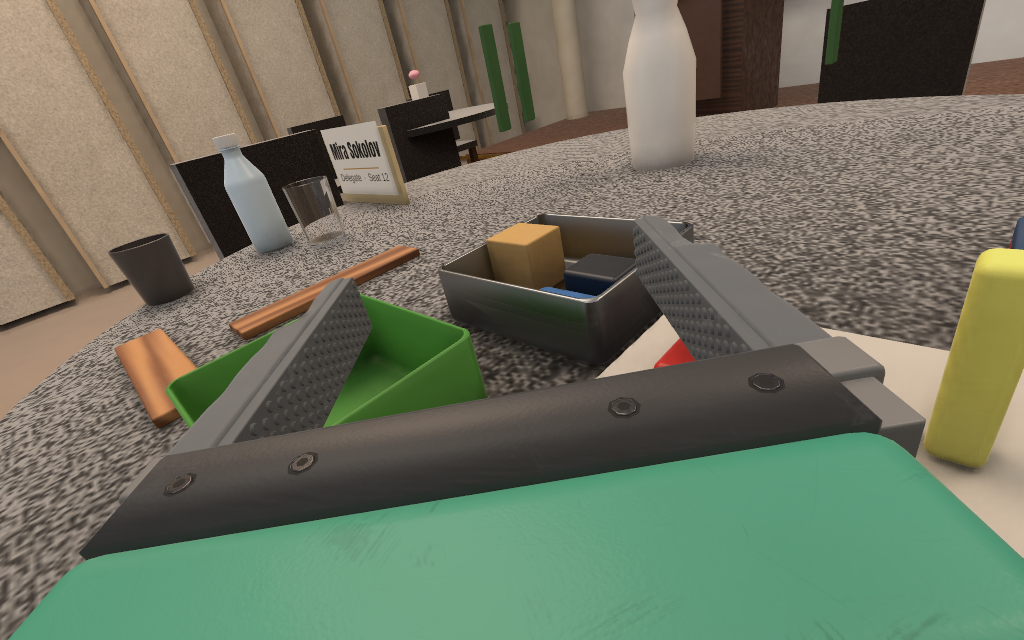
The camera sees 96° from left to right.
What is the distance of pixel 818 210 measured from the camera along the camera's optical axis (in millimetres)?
451

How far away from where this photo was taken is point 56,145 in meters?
3.408

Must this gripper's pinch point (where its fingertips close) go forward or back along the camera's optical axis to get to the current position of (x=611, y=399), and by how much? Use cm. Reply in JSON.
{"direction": "back", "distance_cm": 11.4}

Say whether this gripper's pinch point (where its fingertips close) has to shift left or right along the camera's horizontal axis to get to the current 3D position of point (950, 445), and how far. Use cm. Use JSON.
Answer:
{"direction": "right", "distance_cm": 12.5}

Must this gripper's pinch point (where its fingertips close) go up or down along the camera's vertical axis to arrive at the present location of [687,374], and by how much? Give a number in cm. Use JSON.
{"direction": "down", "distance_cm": 2.6}

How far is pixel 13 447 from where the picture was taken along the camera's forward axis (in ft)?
1.197

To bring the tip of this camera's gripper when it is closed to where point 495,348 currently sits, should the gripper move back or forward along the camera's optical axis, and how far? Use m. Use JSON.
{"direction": "forward", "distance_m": 0.163}

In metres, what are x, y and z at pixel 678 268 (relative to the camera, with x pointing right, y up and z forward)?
(0.047, 0.015, 0.131)

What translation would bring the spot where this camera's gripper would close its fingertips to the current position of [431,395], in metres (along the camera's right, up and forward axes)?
(-0.035, -0.056, 0.053)

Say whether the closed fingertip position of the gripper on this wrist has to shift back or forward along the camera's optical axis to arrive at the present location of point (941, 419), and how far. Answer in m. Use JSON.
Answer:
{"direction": "back", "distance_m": 0.061}

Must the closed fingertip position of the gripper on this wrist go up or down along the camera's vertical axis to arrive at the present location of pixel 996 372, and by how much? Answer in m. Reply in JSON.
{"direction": "down", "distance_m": 0.030}

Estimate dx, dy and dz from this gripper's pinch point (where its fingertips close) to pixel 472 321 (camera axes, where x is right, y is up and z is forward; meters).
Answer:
(-0.026, -0.019, 0.191)

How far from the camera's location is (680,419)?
2.53 inches

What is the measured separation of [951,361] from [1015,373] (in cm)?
1.1

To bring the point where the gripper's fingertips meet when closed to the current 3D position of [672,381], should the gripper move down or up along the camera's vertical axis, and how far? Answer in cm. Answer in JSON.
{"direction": "down", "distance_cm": 2.7}

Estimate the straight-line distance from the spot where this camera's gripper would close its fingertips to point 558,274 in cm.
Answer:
23.4

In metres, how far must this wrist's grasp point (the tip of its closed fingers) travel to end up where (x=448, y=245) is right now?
0.423

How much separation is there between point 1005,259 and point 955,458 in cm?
5.7

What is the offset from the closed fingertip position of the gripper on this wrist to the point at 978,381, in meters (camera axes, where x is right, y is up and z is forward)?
(0.122, -0.033, -0.071)

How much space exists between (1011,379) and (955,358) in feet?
0.035
